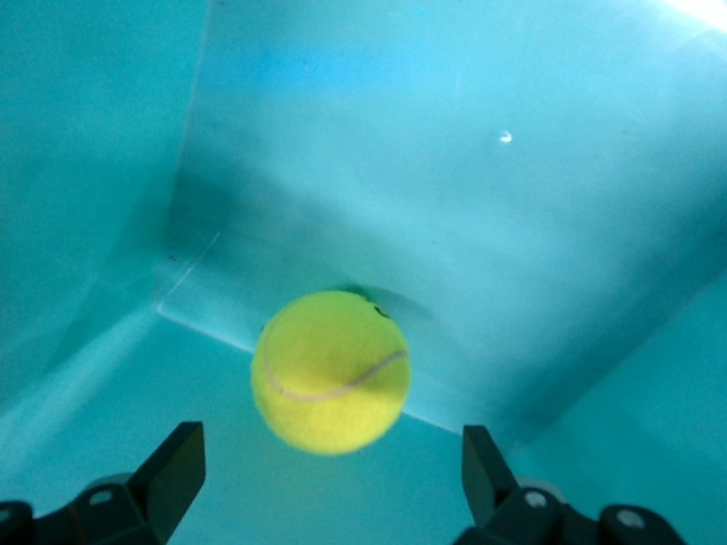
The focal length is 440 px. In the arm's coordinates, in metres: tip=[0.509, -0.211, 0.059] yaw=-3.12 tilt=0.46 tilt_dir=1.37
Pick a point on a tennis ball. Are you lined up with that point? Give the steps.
Tennis ball: at (331, 370)
Spot straight below the gripper: (340, 416)
Gap right in the picture: about -0.004 m
Gap up in the picture: about 0.016 m
Picture right, in the arm's axes = (cos(yaw), sin(yaw)) = (cos(-3.12), sin(-3.12)) = (-1.000, -0.022)
Picture up, in the arm's axes = (-sin(yaw), cos(yaw)) = (0.022, -1.000)
Move = gap right * picture right + gap up * picture up = -0.004 * (-1.000, -0.022) + 0.016 * (0.022, -1.000) = (0.004, -0.016) m
Goal = tip + move = (0.509, -0.211) + (0.004, -0.016) = (0.513, -0.227) m
Distance to move = sqrt(0.004^2 + (-0.016)^2) = 0.016 m
Lined up (within 0.02 m)? 0.016 < 0.02, so yes
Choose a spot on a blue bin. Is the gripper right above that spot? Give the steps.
Blue bin: at (113, 172)
Spot straight below the gripper: (340, 416)
Gap right in the picture: about -0.073 m
Gap up in the picture: about 0.091 m
Picture right, in the arm's axes = (cos(yaw), sin(yaw)) = (cos(-3.12), sin(-3.12)) = (-1.000, -0.022)
Picture up, in the arm's axes = (-sin(yaw), cos(yaw)) = (0.022, -1.000)
Move = gap right * picture right + gap up * picture up = -0.073 * (-1.000, -0.022) + 0.091 * (0.022, -1.000) = (0.075, -0.089) m
Goal = tip + move = (0.509, -0.211) + (0.075, -0.089) = (0.584, -0.300) m
Distance to move = sqrt(0.075^2 + (-0.089)^2) = 0.116 m
Lined up (within 0.02 m)? 0.116 >= 0.02, so no
